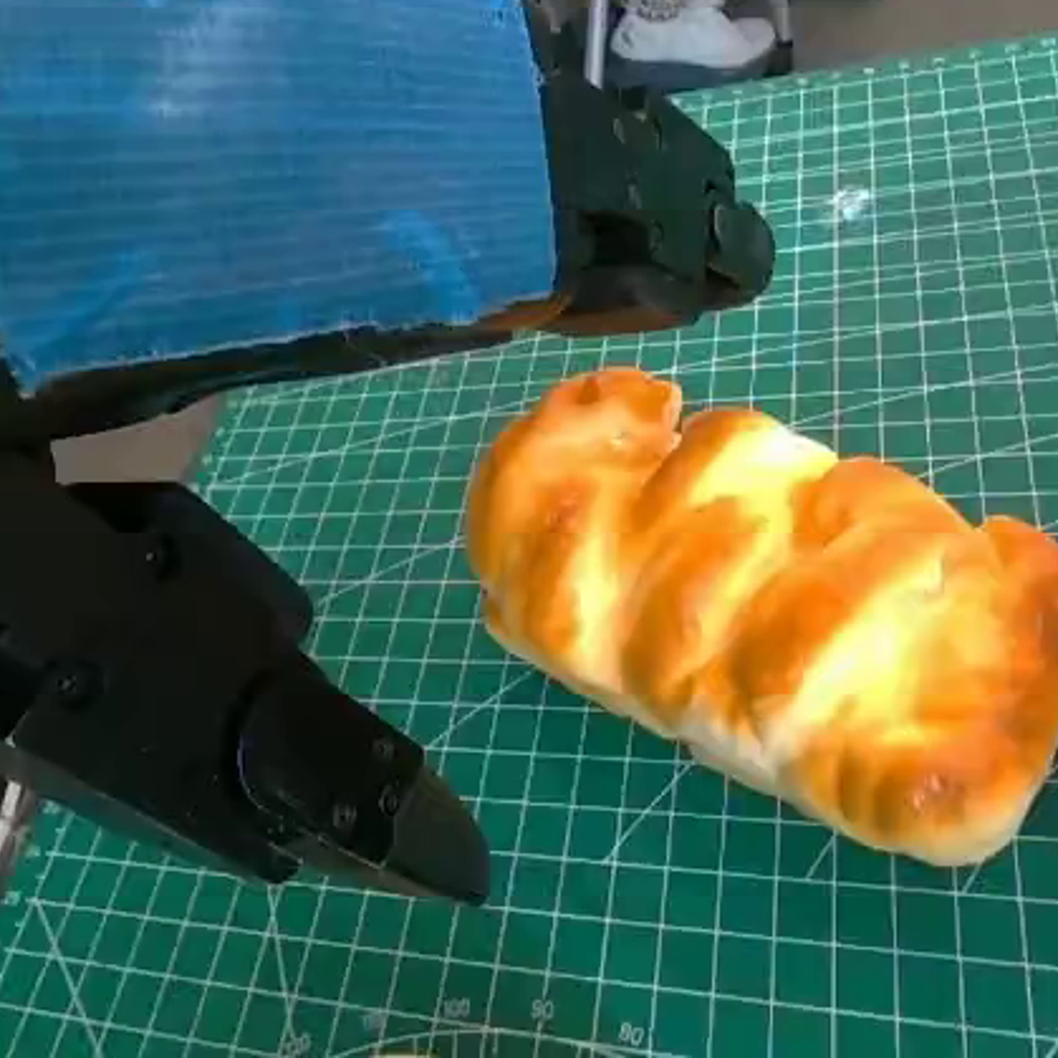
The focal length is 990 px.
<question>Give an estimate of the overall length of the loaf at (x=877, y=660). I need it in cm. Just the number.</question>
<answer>11.0</answer>
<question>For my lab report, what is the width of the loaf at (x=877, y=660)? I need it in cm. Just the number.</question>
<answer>5.8</answer>
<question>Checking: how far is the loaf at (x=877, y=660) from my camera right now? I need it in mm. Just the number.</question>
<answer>154</answer>
